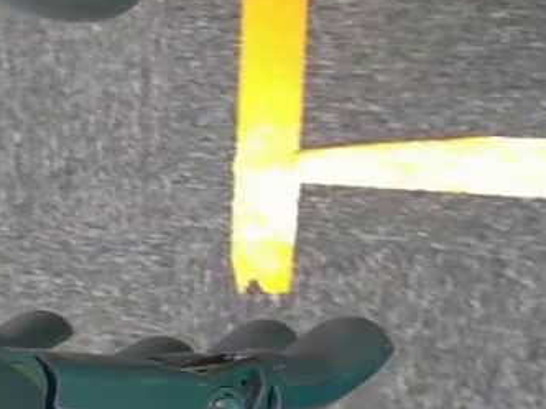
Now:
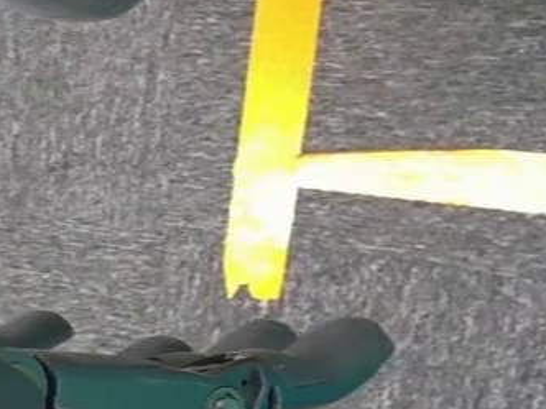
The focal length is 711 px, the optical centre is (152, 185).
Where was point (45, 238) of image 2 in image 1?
[54, 244]
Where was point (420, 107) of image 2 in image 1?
[411, 99]
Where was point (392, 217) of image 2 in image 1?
[393, 207]
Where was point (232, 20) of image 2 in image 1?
[221, 23]
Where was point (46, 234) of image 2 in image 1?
[56, 239]
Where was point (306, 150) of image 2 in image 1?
[305, 146]
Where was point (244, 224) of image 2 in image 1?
[249, 220]
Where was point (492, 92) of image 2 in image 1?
[480, 82]
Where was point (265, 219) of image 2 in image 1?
[269, 214]
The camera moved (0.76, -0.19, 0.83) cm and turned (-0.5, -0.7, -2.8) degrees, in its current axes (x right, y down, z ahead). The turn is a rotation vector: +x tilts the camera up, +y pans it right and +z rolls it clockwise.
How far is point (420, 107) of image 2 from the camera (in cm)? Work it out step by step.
Same point in image 1: (411, 99)
Lens distortion: small
Without the rotation = (411, 99) rotated by (0.5, 0.7, 2.8) degrees = (425, 105)
Disparity in x = 425 - 420 = 5 px, too small to triangulate
Estimated depth ≈ 40.7 cm
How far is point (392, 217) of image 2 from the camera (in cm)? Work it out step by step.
Same point in image 1: (393, 207)
Lens distortion: small
Without the rotation = (393, 207) rotated by (0.5, 0.7, 2.8) degrees = (401, 213)
Disparity in x = 401 - 392 = 9 px, too small to triangulate
Estimated depth ≈ 41.1 cm
